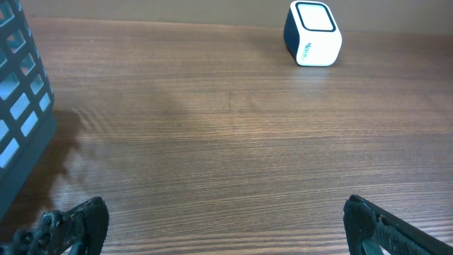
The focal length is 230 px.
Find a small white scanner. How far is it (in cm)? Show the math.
Location: (313, 40)
Endpoints: (284, 33), (340, 33)
Size in pixels = 340 - 284 = 56 px
Actual size ≈ 11.4 cm
Depth = focal length × actual size / size in pixels = 230 × 11.4 / 56 = 46.8 cm
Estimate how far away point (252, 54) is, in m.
0.477
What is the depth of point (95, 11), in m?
0.519
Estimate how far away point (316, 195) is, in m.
0.258
